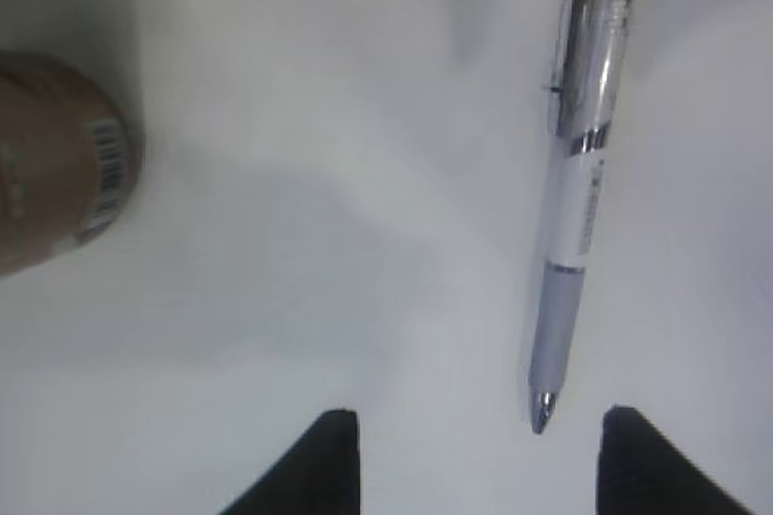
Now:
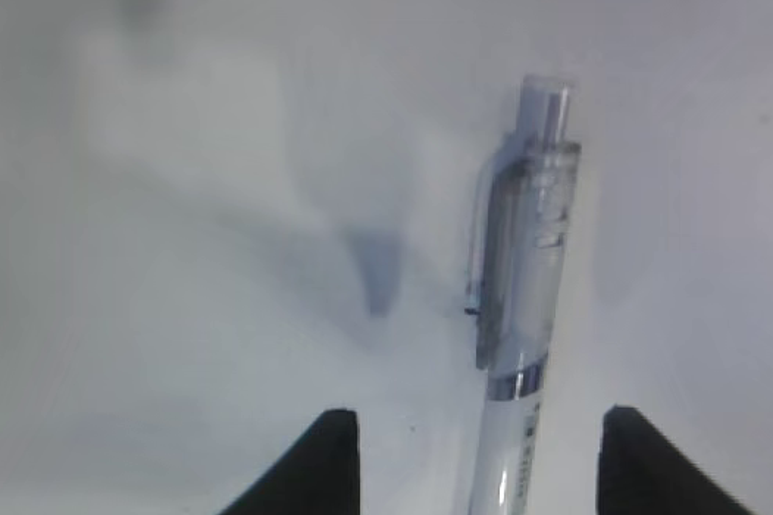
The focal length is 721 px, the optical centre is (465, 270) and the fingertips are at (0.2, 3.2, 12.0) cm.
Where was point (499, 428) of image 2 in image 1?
[571, 178]
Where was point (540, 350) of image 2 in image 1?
[606, 116]
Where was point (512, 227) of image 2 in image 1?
[590, 14]
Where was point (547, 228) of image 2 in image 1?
[615, 13]
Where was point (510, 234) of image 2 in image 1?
[588, 20]
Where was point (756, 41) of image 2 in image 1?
out of view
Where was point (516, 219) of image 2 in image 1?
[593, 8]
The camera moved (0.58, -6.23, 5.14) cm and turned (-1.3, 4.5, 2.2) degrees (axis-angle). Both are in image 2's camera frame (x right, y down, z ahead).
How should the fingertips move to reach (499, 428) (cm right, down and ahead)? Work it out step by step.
In image 1: (571, 178)
Lens distortion: small
With the camera's turn undone = (571, 178) rotated by (1.3, -4.5, -2.2) degrees = (510, 159)
Parallax in y = 159 - 428 = -269 px
Pixels from centre = 159 - 270 = -111 px
Depth = (focal length * move down - pixels from centre * move ahead) / parallax = (721 * (-6.23) - (-111) * 5.14) / (-269) = (-4491.83 - (-570.54)) / (-269) = -3921.29 / (-269) = 14.6 cm
Right of the camera = (x - centre x) * depth / focal length = (499 - 465) * 14.6 / 721 = 0.7 cm
Down from the camera = (y - centre y) * depth / focal length = (428 - 270) * 14.6 / 721 = 3.2 cm
Offset = (right, down, depth) - fingertips = (0.7, 3.2, 14.6) - (0.2, 3.2, 12.0) = (0.5, 0.0, 2.6) cm
Between the fingers? no
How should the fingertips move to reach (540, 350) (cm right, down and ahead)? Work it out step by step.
In image 1: (606, 116)
Lens distortion: small
With the camera's turn undone = (606, 116) rotated by (1.3, -4.5, -2.2) degrees = (542, 97)
Parallax in y = 97 - 350 = -253 px
Pixels from centre = 97 - 270 = -173 px
Depth = (focal length * move down - pixels from centre * move ahead) / parallax = (721 * (-6.23) - (-173) * 5.14) / (-253) = (-4491.83 - (-889.22)) / (-253) = -3602.61 / (-253) = 14.2 cm
Right of the camera = (x - centre x) * depth / focal length = (540 - 465) * 14.2 / 721 = 1.5 cm
Down from the camera = (y - centre y) * depth / focal length = (350 - 270) * 14.2 / 721 = 1.6 cm
Offset = (right, down, depth) - fingertips = (1.5, 1.6, 14.2) - (0.2, 3.2, 12.0) = (1.3, -1.6, 2.2) cm
Between the fingers? no
